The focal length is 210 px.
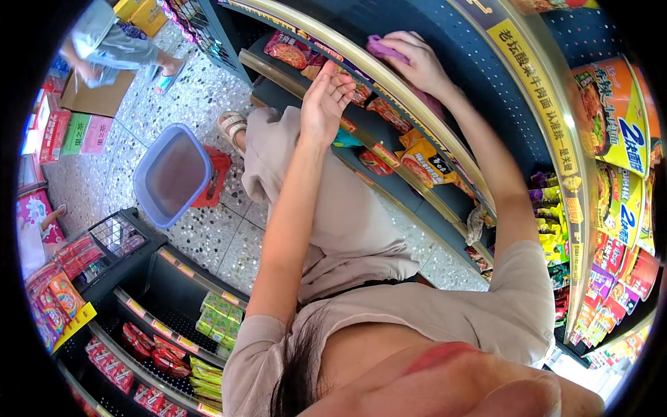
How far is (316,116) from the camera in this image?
11.43 inches

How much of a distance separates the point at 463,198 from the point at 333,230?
1.659 feet

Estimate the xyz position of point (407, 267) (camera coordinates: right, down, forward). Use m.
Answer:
(0.146, 0.127, 0.459)

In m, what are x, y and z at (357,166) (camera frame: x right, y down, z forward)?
(0.057, -0.185, 0.858)

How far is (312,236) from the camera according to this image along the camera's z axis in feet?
1.33

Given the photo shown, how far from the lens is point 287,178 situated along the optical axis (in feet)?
1.08

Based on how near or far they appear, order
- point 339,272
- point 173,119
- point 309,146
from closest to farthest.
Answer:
1. point 309,146
2. point 339,272
3. point 173,119

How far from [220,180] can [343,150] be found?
568mm

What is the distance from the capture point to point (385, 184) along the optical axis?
2.892 ft

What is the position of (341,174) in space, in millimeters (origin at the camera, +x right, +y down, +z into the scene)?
(-3, -69, 392)

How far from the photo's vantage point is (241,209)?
94.8 centimetres

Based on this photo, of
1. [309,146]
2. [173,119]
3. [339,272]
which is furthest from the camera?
[173,119]

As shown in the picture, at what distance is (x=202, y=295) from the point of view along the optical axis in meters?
0.83

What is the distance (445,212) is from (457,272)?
948 millimetres

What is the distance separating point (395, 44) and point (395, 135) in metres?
0.34

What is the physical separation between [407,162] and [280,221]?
40.4 centimetres

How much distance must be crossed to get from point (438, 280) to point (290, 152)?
53.50 inches

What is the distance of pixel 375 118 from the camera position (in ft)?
1.85

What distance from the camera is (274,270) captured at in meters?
0.32

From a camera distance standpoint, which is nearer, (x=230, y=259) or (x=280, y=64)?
(x=280, y=64)

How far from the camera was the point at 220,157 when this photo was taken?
0.84 metres

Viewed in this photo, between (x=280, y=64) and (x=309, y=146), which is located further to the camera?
(x=280, y=64)

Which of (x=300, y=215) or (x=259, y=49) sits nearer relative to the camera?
(x=300, y=215)
